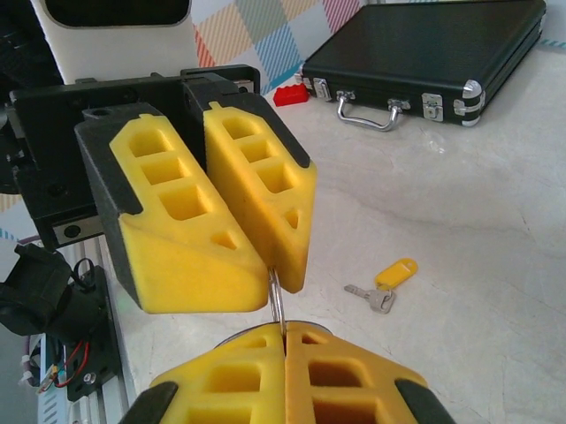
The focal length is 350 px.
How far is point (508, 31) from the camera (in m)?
0.441
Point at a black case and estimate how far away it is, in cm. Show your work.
Location: (424, 44)
Edge pixels: (304, 63), (519, 63)
Size in pixels = 519 - 304 = 215 px
Actual size ≈ 31.0 cm
Depth = focal length × actual size / size in pixels = 350 × 31.0 / 215 = 50.5 cm
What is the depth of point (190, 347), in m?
0.404
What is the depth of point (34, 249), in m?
0.399
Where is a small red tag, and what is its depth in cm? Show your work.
Location: (290, 93)
Edge pixels: (272, 98), (308, 92)
Size in pixels = √((308 - 272)² + (98 - 92)²) = 36 px
Actual size ≈ 6.9 cm
Depth = focal length × actual size / size in pixels = 350 × 6.9 / 36 = 67.1 cm
